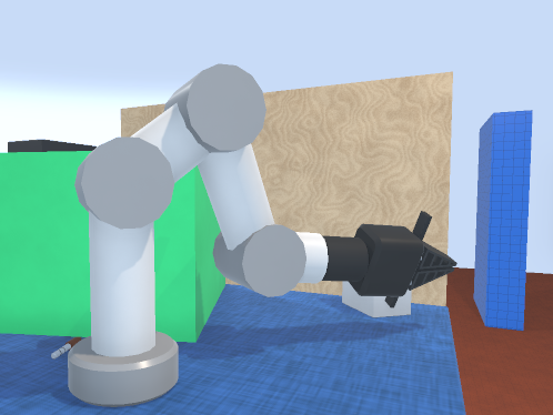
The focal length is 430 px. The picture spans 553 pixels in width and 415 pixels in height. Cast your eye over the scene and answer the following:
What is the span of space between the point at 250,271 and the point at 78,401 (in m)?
0.192

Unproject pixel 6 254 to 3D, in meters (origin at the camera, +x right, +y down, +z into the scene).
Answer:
(-0.324, 0.056, 0.476)

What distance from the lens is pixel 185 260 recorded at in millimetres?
478

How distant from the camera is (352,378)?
1.340ft

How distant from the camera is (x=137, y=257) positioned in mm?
347

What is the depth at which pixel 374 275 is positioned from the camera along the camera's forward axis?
502 millimetres

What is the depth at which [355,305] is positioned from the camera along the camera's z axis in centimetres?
64.7

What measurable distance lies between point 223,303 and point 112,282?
0.331 m

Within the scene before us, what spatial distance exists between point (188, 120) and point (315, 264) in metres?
0.210

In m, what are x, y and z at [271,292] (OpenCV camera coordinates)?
(-0.006, 0.086, 0.439)

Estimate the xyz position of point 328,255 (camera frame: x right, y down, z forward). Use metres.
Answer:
(0.054, 0.052, 0.479)

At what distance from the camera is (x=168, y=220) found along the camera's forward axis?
476mm

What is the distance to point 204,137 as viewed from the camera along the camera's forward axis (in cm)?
36.0

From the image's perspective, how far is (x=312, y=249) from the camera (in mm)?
470

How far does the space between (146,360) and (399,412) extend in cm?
20.4

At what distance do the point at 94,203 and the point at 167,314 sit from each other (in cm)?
20.7

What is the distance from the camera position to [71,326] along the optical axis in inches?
18.91
